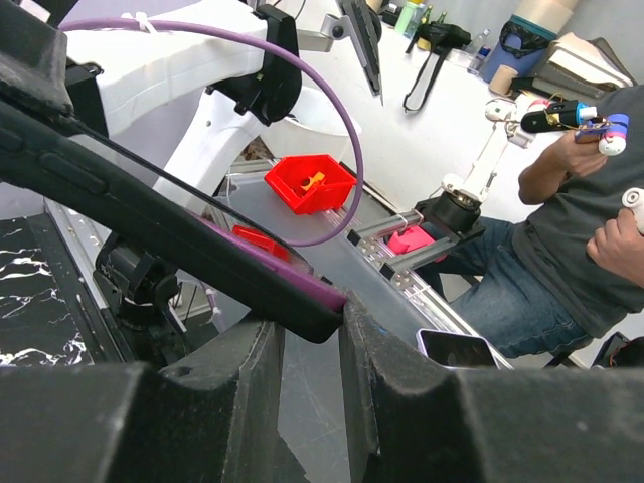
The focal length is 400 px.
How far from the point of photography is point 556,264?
92.3 centimetres

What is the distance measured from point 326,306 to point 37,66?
0.112m

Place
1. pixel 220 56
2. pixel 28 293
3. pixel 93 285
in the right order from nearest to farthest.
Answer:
pixel 220 56 < pixel 28 293 < pixel 93 285

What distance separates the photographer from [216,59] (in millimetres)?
344

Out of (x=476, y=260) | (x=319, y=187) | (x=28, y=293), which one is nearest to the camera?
(x=28, y=293)

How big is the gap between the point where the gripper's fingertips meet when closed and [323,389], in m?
0.457

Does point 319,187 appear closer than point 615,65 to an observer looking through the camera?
Yes

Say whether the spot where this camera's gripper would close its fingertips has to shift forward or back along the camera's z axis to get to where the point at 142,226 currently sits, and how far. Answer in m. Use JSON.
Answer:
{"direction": "back", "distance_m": 0.067}

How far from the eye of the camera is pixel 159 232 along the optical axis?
85mm

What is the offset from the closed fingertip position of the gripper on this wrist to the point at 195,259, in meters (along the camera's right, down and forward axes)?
(-0.027, -0.015, -0.054)

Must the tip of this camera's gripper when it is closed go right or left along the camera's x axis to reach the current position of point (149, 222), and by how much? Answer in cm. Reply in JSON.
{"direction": "left", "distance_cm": 3.3}

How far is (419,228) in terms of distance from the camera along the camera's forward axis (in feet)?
3.287

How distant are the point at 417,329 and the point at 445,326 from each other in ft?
2.368

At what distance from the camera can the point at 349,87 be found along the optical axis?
8.156 feet

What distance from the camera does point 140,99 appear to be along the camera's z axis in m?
0.293

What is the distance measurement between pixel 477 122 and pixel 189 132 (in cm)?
195.6

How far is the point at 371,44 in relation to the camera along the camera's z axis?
2.048ft

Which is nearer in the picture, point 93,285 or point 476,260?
point 93,285

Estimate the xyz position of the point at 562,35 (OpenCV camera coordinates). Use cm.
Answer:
(117.3, -98.7, 183.7)

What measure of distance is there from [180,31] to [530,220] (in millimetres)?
952

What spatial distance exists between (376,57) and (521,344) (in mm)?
748

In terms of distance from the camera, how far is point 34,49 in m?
0.122

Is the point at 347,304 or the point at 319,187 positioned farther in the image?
the point at 319,187

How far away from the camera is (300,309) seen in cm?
12.0

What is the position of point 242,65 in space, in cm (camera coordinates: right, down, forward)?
(-6.9, -17.0, 37.2)

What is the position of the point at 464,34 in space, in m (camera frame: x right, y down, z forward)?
(0.808, -1.133, 2.105)

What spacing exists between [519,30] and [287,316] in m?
2.231
